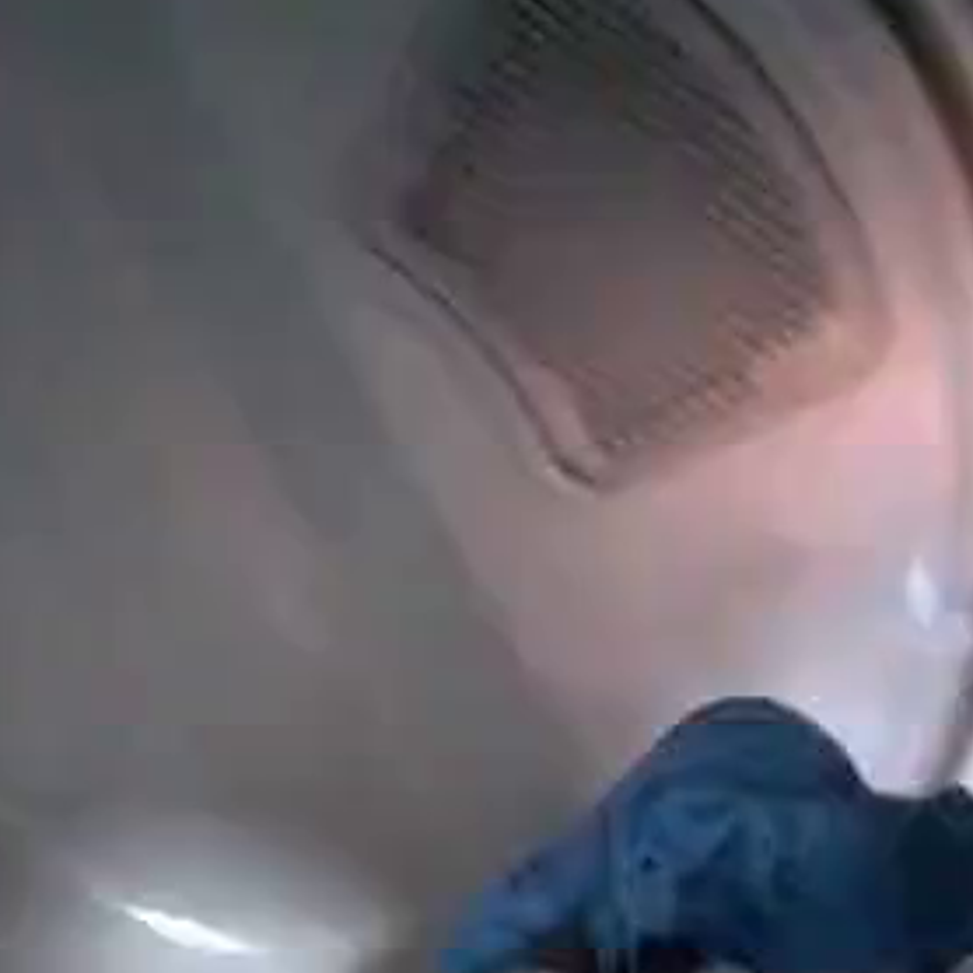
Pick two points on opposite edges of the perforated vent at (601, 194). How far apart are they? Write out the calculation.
Physical size ~ 21.6 cm
Edges: (452, 9), (777, 412)
Size in the image = sqrt((777 - 452)**2 + (412 - 9)**2) = 518 px
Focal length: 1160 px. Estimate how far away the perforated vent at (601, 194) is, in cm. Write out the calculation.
Distance = focal length * physical size / size in the image = 1160 * 21.6 / 518 = 48.4 cm
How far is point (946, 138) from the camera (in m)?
0.491
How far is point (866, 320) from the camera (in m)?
0.512
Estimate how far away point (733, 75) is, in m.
0.487
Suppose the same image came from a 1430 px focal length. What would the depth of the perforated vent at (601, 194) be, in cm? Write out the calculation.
Distance = focal length * physical size / size in the image = 1430 * 21.6 / 518 = 59.6 cm
